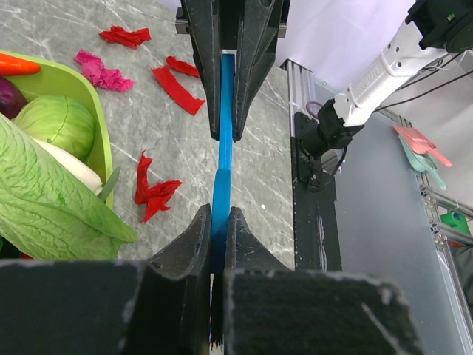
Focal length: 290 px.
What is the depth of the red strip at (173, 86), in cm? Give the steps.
True span ≈ 11.3 cm
Opposite edges: (154, 68), (198, 109)
Span in pixels = √((198 - 154)² + (109 - 68)²) = 60 px
Depth = focal length · true span / span in pixels = 290 · 11.3 / 60 = 54.6 cm
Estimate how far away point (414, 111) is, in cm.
99.6
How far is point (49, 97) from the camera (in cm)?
34.2
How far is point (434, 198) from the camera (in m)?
0.893
